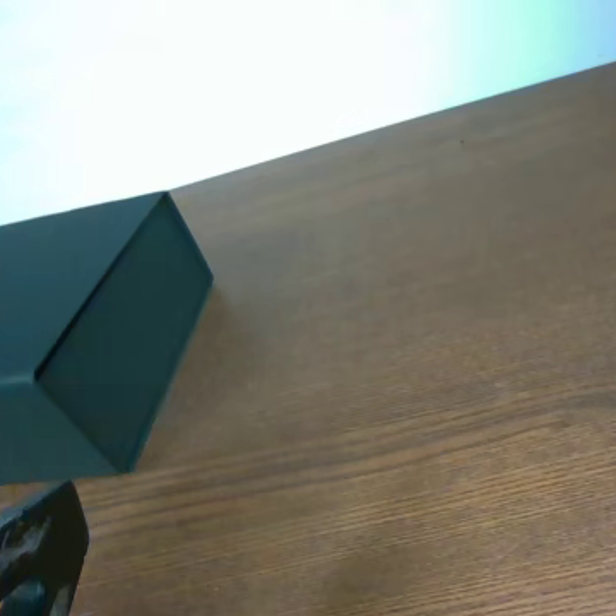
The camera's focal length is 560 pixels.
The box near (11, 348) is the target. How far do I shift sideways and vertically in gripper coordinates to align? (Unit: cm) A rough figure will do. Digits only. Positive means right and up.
[-19, -6]
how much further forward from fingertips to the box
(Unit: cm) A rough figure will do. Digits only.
17
